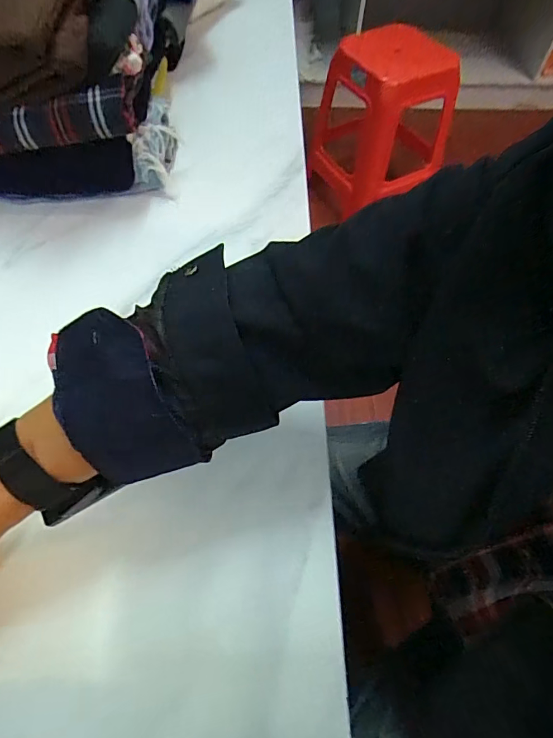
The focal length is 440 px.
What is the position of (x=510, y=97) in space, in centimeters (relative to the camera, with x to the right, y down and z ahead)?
(108.3, -125.9, 202.4)

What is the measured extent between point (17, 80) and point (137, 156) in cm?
13.9

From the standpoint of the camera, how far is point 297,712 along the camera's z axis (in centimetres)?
30.9

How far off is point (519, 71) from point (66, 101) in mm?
2246

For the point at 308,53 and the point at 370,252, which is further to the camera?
the point at 308,53

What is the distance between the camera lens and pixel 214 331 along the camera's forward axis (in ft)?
0.908

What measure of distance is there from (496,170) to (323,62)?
231.1 cm

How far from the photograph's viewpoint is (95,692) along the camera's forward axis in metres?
0.310

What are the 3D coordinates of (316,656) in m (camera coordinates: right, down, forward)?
(0.030, 0.216, 0.328)

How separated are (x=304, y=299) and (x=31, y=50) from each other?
0.394m

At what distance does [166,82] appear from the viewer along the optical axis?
79.1 cm

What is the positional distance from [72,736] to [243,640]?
0.126 m

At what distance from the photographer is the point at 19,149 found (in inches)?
20.22

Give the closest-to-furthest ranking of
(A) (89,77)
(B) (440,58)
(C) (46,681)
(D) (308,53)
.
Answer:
(C) (46,681), (A) (89,77), (B) (440,58), (D) (308,53)

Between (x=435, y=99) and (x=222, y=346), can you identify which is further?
(x=435, y=99)

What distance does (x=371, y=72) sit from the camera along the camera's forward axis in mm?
1409

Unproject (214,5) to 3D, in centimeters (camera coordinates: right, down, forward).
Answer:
(-12.5, -72.8, 87.5)

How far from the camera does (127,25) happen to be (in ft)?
1.933

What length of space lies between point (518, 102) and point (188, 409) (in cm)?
250.1

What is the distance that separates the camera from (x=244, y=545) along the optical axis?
36.7 centimetres

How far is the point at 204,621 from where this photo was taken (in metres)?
0.338

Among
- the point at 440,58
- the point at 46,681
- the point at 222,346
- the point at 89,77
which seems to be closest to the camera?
the point at 222,346

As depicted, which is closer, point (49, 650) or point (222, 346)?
point (222, 346)
